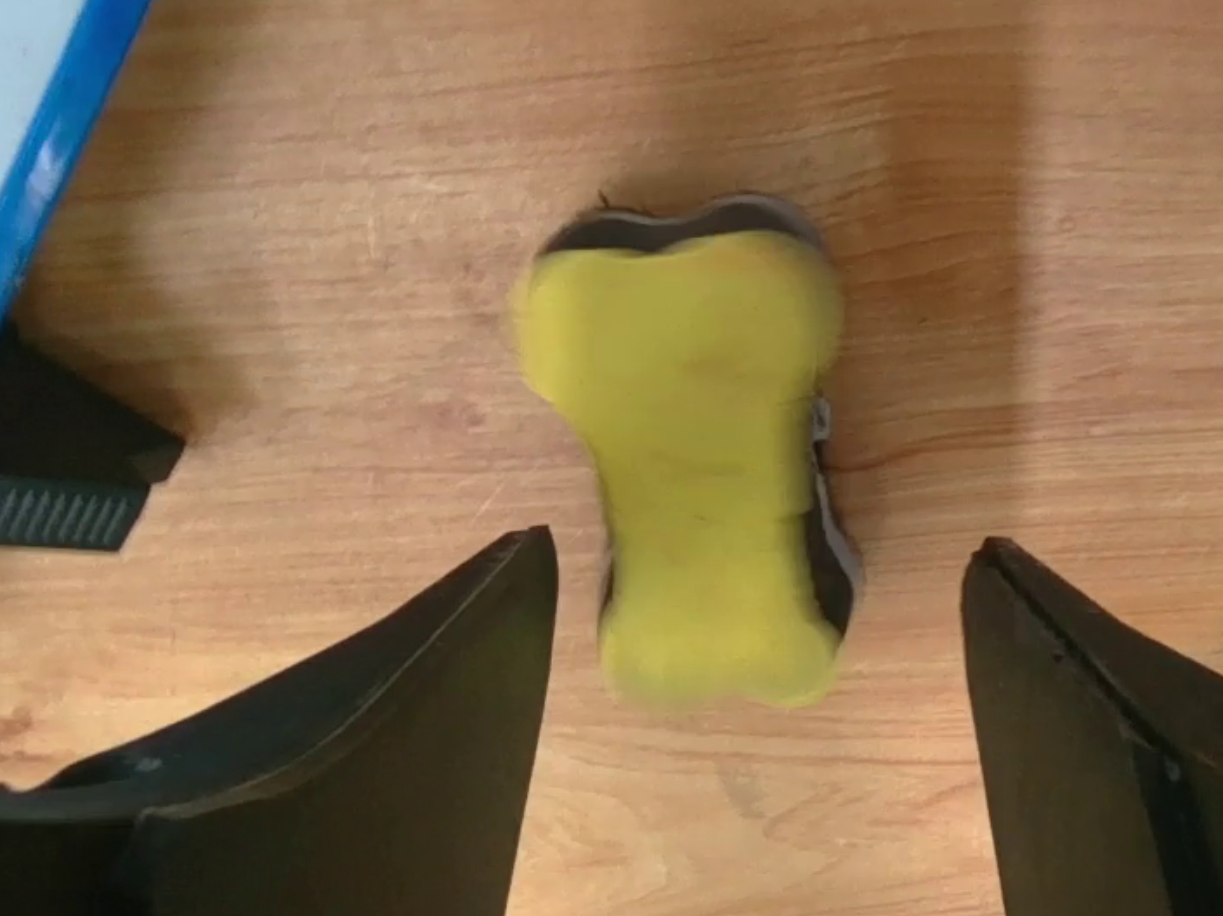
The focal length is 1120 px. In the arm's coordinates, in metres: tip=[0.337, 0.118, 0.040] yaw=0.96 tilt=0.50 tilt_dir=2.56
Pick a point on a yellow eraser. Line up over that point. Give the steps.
Yellow eraser: at (710, 458)
Going straight down, the gripper lands at: (750, 557)
Error right in the image ≈ -0.005 m
Error up in the image ≈ 0.015 m
Image right, in the arm's axes = (cos(yaw), sin(yaw)) = (cos(0.96), sin(0.96)) = (0.574, 0.819)
Image up, in the arm's axes = (-sin(yaw), cos(yaw)) = (-0.819, 0.574)
Move = error right × image right + error up × image up = -0.005 × (0.574, 0.819) + 0.015 × (-0.819, 0.574) = (-0.015, 0.005) m
Goal = tip + move = (0.337, 0.118) + (-0.015, 0.005) = (0.322, 0.123) m
Distance to move = √((-0.015)² + 0.005²) = 0.016 m
Lined up to begin with (within 0.02 m)? 0.016 < 0.02, so yes
